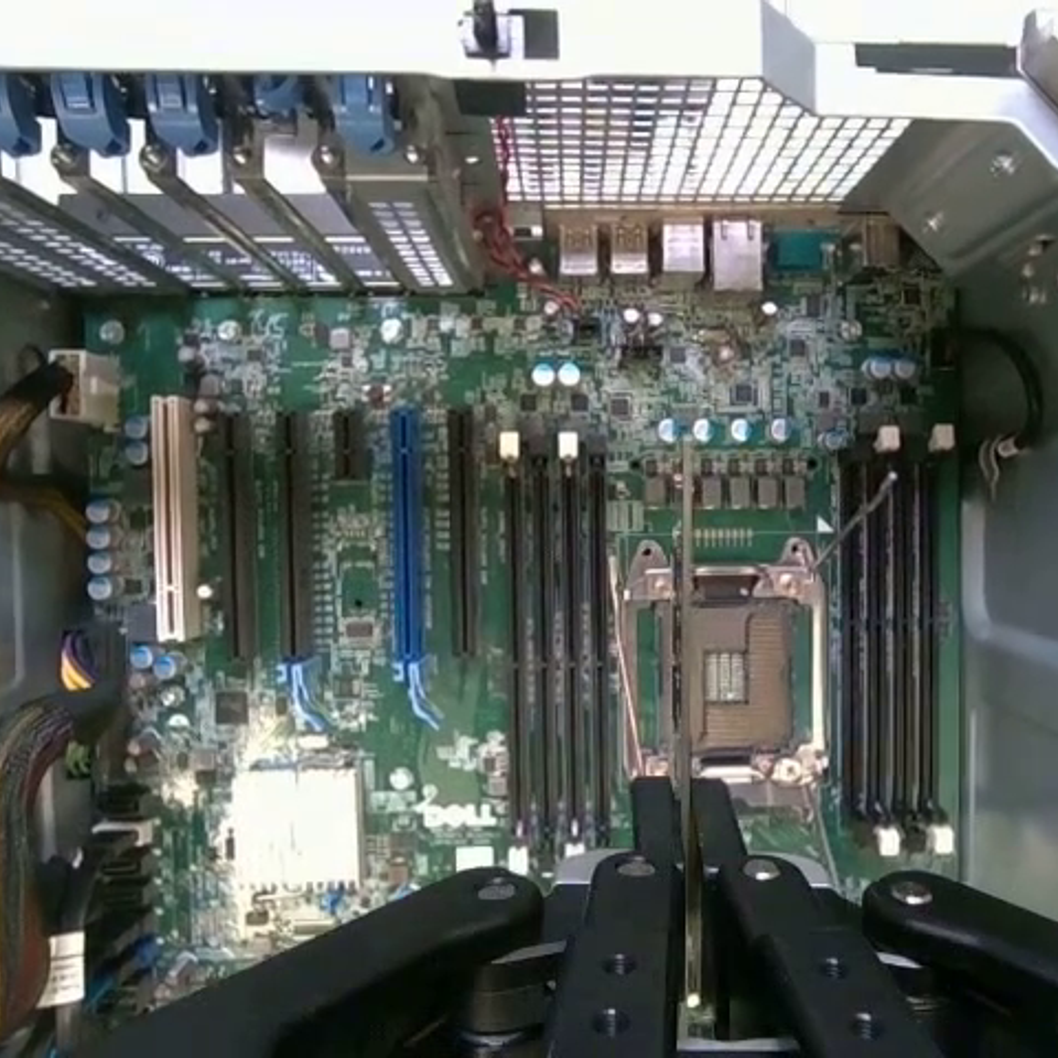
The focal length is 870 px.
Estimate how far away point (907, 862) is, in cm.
32.5
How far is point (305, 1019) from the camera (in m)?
0.077
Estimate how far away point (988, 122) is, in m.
0.192
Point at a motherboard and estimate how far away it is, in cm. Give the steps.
Position in the image: (402, 530)
Edge pixels: (128, 651), (956, 586)
Apparent size = sqrt((956 - 128)^2 + (651 - 586)^2) = 831 px
Real size: about 30.5 cm
Distance from the camera = focal length * real size / apparent size = 870 * 30.5 / 831 = 31.9 cm
